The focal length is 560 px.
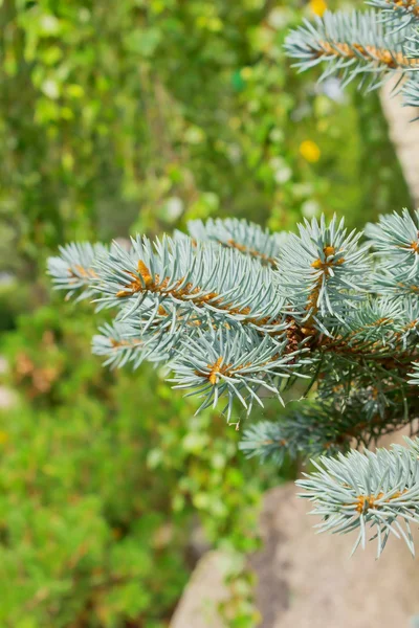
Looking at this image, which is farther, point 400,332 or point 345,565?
point 345,565

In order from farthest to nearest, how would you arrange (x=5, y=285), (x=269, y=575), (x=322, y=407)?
(x=5, y=285) > (x=269, y=575) > (x=322, y=407)

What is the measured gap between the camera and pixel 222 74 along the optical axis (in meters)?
1.94

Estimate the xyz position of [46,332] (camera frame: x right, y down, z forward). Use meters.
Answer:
(-0.83, 0.09, 2.84)

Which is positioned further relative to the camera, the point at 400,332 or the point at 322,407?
the point at 322,407

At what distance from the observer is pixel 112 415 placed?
8.83 ft

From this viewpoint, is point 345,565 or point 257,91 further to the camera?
point 257,91

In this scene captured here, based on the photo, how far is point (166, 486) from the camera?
2135 mm

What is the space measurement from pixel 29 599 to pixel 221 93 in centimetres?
202

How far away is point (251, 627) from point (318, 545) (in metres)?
0.31

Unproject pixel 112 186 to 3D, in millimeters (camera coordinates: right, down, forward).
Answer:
(-643, -845, 3684)

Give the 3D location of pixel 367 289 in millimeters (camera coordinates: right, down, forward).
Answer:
(123, -19, 433)

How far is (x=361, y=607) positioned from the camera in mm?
1015

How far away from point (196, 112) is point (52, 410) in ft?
5.56

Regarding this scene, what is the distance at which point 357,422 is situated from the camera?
53 cm

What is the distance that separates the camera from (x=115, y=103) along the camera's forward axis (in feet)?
5.88

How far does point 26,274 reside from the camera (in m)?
4.16

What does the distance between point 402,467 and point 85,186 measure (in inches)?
69.5

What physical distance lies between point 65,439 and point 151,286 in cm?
187

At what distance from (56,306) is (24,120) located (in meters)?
0.85

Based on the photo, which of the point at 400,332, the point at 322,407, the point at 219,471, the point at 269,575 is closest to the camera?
the point at 400,332

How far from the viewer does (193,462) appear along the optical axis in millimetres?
1636

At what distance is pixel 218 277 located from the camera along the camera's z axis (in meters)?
0.38
